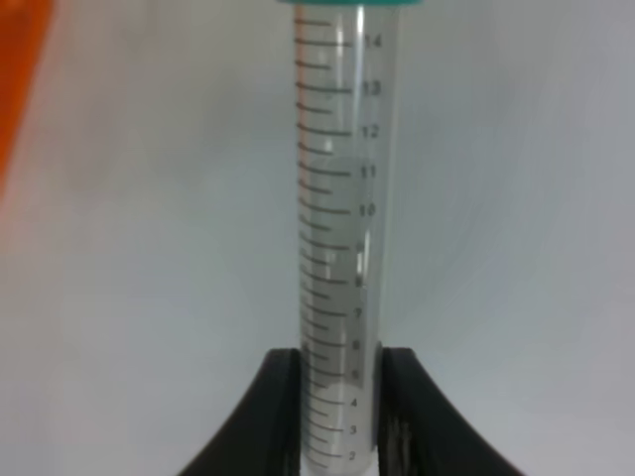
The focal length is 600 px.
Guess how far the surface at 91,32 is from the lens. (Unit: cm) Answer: 29.1 centimetres.
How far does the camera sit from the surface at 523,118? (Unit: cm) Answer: Depth: 30.5 centimetres.
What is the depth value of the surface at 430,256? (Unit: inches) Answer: Close to 12.2 inches.
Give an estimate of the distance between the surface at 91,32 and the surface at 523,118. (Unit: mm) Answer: Roughly 214 millimetres.
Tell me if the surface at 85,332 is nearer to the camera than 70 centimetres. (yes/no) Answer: yes
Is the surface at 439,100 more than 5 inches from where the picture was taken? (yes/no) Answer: yes
